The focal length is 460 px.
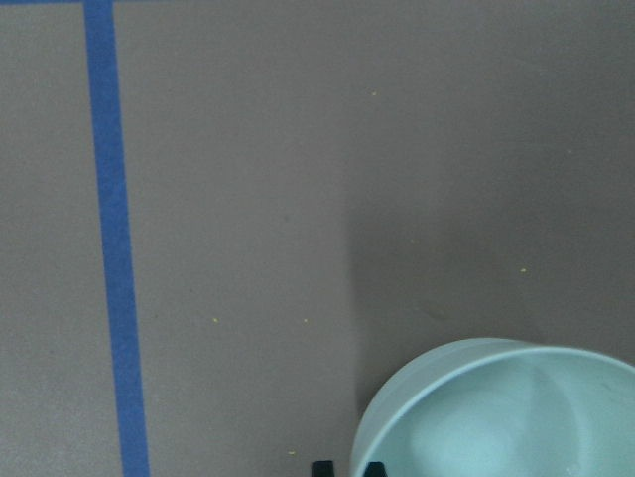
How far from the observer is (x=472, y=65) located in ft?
0.588

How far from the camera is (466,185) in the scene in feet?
0.601

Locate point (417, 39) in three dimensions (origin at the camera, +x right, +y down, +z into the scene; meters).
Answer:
(0.038, -0.077, 0.177)

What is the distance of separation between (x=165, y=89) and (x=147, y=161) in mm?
27

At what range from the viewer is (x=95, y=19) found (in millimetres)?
168

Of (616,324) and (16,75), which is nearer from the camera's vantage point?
(16,75)

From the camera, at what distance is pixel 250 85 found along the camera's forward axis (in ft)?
0.571

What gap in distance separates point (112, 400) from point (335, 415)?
89mm

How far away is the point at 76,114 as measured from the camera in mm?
170

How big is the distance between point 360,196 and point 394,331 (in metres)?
0.056

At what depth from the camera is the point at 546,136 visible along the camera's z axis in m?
0.184

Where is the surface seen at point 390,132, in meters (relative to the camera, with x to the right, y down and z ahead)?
(0.028, -0.042, 0.179)

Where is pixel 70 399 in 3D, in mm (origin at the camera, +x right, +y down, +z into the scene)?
(-96, 62, 179)

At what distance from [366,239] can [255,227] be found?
4.4 cm

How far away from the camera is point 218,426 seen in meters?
0.185

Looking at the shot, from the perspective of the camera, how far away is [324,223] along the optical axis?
18.1 cm

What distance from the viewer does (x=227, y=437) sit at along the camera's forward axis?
185 millimetres

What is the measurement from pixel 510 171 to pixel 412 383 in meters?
0.092

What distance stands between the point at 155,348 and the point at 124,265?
0.034m
